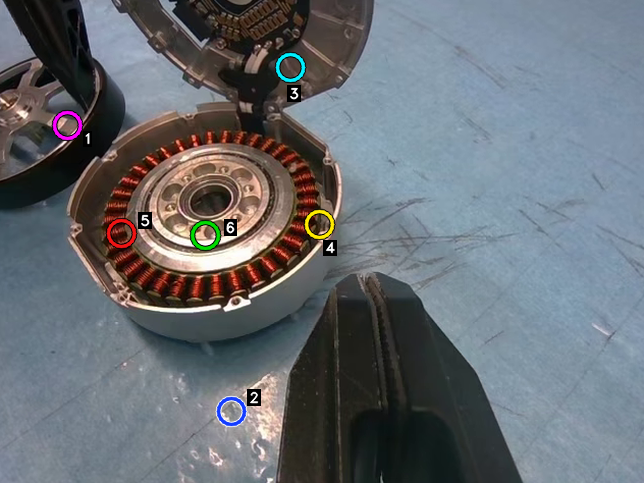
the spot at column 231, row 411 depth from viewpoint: 13.1 cm
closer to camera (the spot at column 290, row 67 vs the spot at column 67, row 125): The spot at column 290, row 67
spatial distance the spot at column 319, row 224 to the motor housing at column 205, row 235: 4.0 cm
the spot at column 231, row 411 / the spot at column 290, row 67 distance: 12.0 cm
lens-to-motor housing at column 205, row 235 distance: 13.7 cm
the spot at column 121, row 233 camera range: 14.1 cm
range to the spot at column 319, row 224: 14.6 cm
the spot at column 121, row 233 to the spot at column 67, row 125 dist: 8.6 cm
